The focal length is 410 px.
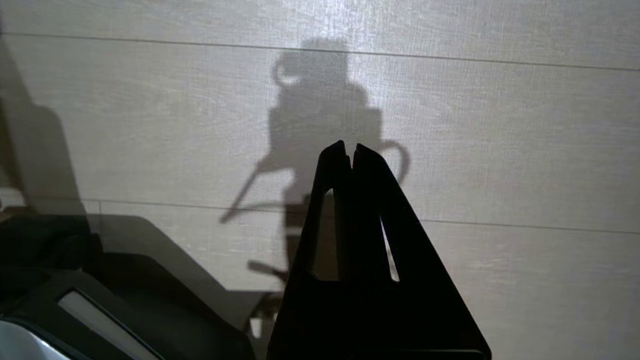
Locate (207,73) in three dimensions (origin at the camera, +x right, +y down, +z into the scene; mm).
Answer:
(-132, -125, 468)

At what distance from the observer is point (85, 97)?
0.476 metres

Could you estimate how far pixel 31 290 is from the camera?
0.306 metres

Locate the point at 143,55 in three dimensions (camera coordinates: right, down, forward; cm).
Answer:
(-20.5, -14.5, 46.4)

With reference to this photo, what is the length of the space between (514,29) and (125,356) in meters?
0.501

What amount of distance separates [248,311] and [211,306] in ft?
0.164

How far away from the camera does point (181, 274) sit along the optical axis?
530 mm

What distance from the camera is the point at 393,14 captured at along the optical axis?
0.450 metres

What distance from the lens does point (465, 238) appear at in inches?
20.17

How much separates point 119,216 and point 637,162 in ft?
2.111

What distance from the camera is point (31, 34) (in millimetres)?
459

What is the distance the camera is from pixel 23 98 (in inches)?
18.78

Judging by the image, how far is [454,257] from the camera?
0.519 m

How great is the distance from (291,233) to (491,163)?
10.22 inches

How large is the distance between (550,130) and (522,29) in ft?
0.404

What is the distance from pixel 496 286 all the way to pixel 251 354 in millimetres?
337

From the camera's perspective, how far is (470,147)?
0.485 meters

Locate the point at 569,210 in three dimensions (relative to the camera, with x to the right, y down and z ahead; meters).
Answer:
(0.309, 0.038, 0.502)
